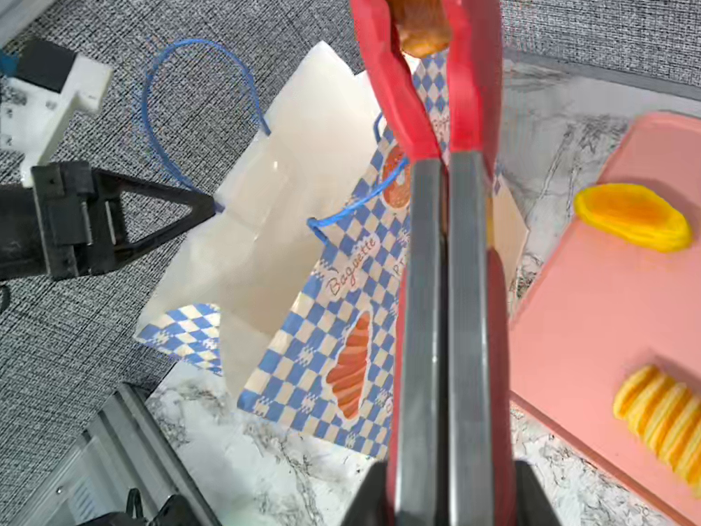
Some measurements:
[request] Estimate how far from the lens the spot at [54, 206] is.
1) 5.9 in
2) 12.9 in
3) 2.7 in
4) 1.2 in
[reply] 2
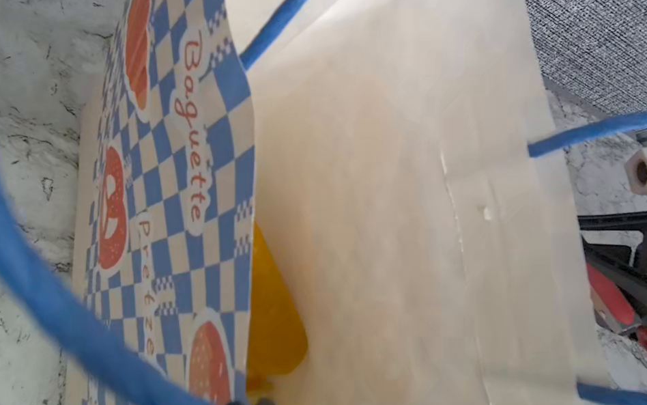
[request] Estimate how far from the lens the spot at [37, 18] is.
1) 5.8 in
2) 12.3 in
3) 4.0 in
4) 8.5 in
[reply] 2
